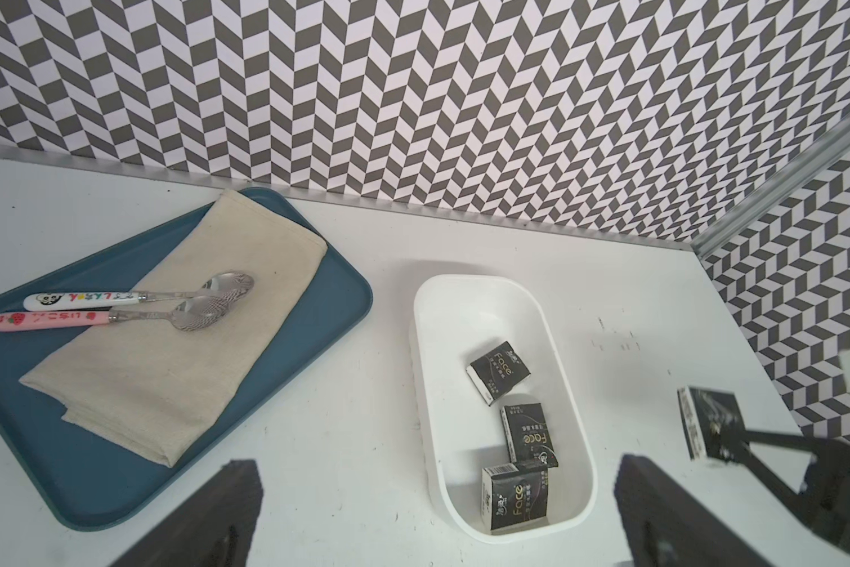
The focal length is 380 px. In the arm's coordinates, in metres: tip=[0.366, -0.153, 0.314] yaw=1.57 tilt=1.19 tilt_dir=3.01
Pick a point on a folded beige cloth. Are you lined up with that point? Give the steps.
Folded beige cloth: at (198, 358)
Spot straight below the gripper: (293, 542)
Offset right in the picture ~ -0.115 m
Offset up in the picture ~ 0.133 m
Picture right, in the arm's axes = (cos(yaw), sin(yaw)) = (cos(1.57), sin(1.57)) = (0.001, 1.000)
Picture up, in the arm's axes = (-sin(yaw), cos(yaw)) = (-1.000, 0.001)
Move = offset right * picture right + offset up * picture up = -0.115 * (0.001, 1.000) + 0.133 * (-1.000, 0.001) = (-0.133, -0.115) m
Goal = tip + move = (0.366, -0.153) + (-0.133, -0.115) = (0.233, -0.268) m
Distance to move = sqrt((-0.133)**2 + (-0.115)**2) = 0.176 m
Lined up (within 0.02 m)? 0.176 >= 0.02, so no
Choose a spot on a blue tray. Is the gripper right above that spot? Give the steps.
Blue tray: at (23, 417)
Spot straight below the gripper: (293, 542)
Offset right in the picture ~ -0.232 m
Offset up in the picture ~ 0.075 m
Picture right, in the arm's axes = (cos(yaw), sin(yaw)) = (cos(1.57), sin(1.57)) = (0.001, 1.000)
Picture up, in the arm's axes = (-sin(yaw), cos(yaw)) = (-1.000, 0.001)
Move = offset right * picture right + offset up * picture up = -0.232 * (0.001, 1.000) + 0.075 * (-1.000, 0.001) = (-0.075, -0.232) m
Goal = tip + move = (0.366, -0.153) + (-0.075, -0.232) = (0.291, -0.385) m
Distance to move = sqrt((-0.075)**2 + (-0.232)**2) = 0.244 m
Lined up (within 0.02 m)? 0.244 >= 0.02, so no
